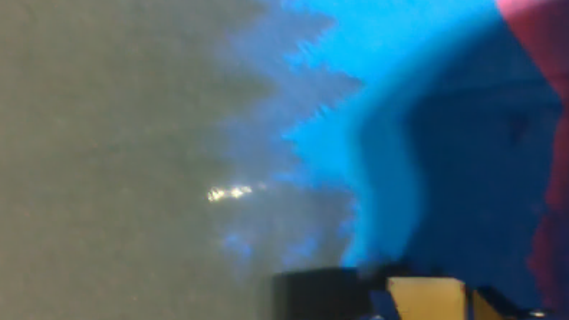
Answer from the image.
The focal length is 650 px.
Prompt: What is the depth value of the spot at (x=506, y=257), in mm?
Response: 240 millimetres from the camera.

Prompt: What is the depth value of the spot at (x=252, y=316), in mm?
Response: Depth: 242 millimetres.

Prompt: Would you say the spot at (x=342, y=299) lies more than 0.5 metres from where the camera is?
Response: nope

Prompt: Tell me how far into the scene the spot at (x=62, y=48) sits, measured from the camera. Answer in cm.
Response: Close to 24.4 centimetres.

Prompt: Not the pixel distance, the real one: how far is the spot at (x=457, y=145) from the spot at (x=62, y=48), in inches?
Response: 5.9 inches or so.

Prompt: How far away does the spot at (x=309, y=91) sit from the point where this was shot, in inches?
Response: Depth: 9.5 inches.

